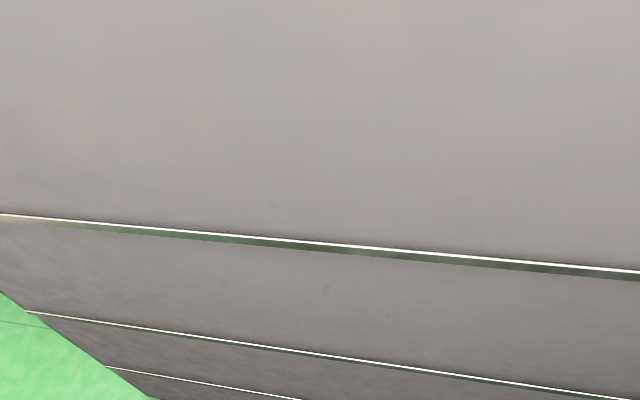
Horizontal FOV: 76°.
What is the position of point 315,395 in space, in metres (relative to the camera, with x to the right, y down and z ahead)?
(-0.010, 0.425, 0.887)

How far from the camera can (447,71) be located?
0.858 feet

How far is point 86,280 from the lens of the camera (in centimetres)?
63.8

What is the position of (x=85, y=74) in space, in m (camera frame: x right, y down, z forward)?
(-0.184, -0.098, 0.320)

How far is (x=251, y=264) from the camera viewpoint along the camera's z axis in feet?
1.643

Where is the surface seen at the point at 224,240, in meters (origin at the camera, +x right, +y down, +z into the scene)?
(-0.105, 0.045, 0.451)

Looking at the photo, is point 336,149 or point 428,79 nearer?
point 428,79

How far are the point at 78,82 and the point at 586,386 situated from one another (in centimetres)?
72.9

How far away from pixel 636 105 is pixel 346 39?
18.6 cm

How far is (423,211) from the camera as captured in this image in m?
0.368

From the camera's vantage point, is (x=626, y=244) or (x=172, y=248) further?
(x=172, y=248)

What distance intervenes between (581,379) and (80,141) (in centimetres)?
69.2

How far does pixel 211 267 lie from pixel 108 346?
0.551 m

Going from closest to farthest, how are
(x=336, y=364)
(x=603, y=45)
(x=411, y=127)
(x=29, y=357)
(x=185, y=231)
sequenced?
(x=603, y=45), (x=411, y=127), (x=185, y=231), (x=336, y=364), (x=29, y=357)

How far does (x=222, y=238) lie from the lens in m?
0.448

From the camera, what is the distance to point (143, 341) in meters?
0.825

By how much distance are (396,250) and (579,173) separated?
17.0 cm

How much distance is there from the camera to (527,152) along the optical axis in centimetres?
29.8

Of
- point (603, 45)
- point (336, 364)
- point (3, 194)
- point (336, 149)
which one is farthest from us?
point (336, 364)

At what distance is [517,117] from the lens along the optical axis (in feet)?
0.910

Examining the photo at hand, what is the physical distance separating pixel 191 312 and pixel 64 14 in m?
0.487

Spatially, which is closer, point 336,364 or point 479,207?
point 479,207

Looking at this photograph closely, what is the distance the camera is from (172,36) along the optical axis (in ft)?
0.919
